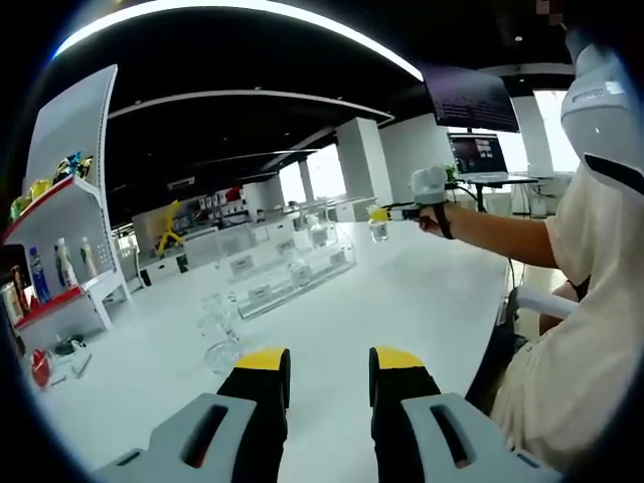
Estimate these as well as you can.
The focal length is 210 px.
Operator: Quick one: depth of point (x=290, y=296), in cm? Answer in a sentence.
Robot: The distance from the camera to point (x=290, y=296) is 45.6 cm.
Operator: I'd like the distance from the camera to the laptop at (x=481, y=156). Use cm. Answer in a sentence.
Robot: The camera sees the laptop at (x=481, y=156) at a depth of 80.2 cm.
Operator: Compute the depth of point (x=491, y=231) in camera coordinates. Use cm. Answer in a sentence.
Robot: Seen from the camera, point (x=491, y=231) lies at a depth of 31.1 cm.
